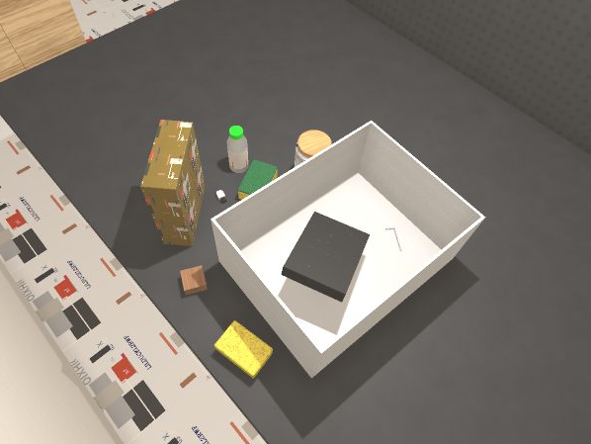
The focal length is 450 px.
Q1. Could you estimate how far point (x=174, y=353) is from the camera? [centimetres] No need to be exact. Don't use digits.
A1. one hundred forty-four centimetres

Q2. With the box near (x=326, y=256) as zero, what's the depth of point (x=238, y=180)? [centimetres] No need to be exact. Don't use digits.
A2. twenty centimetres

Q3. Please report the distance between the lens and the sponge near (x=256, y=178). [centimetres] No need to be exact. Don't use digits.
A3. one hundred one centimetres

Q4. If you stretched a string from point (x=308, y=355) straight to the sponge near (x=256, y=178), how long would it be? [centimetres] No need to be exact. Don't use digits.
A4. forty-three centimetres

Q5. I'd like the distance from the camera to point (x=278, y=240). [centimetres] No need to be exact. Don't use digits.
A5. ninety-six centimetres

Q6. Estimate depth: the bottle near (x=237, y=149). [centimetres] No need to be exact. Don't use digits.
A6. ninety-eight centimetres

